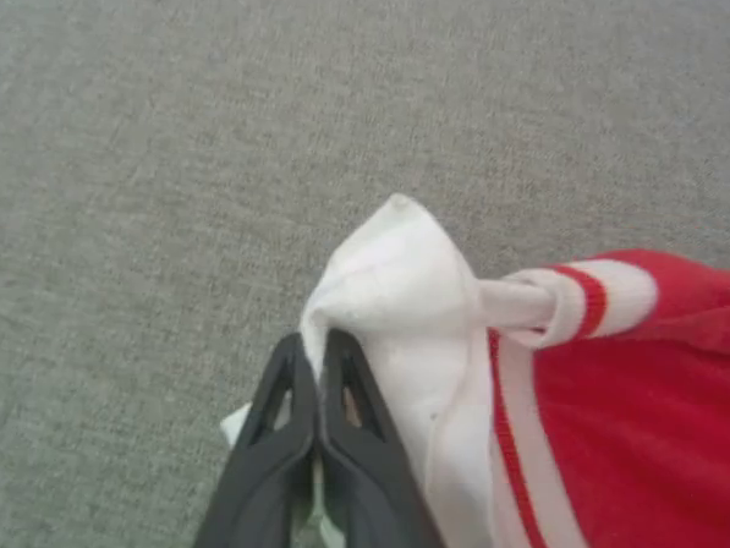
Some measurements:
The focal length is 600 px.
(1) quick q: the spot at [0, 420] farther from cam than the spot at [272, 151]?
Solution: no
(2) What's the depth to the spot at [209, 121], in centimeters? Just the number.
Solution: 17.5
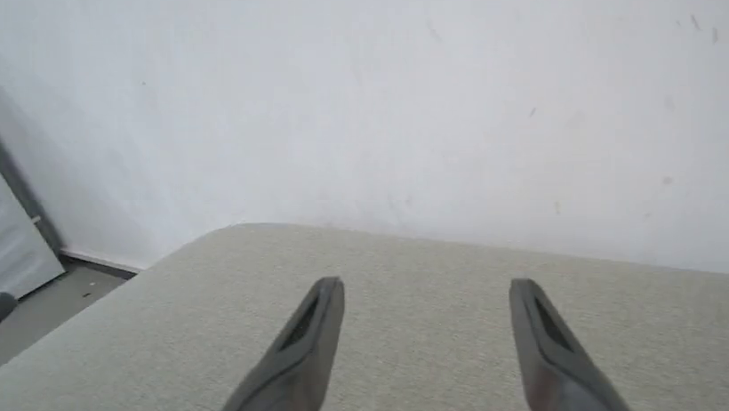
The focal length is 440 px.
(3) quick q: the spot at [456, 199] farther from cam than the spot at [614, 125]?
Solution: yes
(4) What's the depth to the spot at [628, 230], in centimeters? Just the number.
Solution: 50.4
